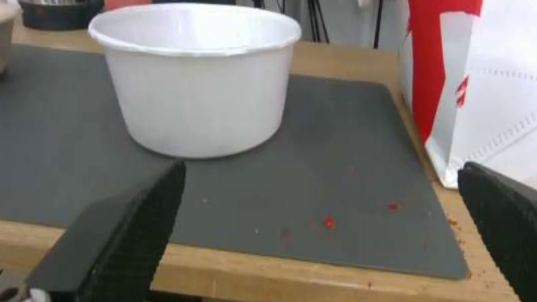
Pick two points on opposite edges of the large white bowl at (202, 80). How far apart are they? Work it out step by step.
Actual size ~ 18.2 cm
Edge pixels: (111, 80), (288, 80)
Size in the image = 288 - 111 = 177 px
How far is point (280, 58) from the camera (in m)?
0.341
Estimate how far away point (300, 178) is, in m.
0.331
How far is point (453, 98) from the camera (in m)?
0.319
